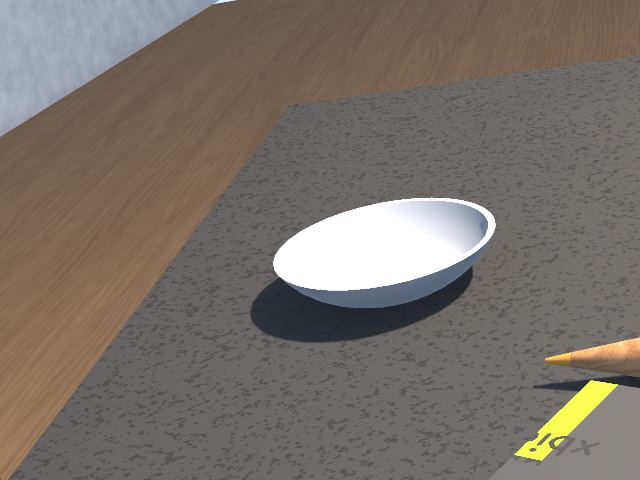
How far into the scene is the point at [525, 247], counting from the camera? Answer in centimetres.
60.0 cm

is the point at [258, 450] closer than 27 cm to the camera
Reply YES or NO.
NO

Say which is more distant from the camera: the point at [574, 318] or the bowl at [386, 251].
the bowl at [386, 251]

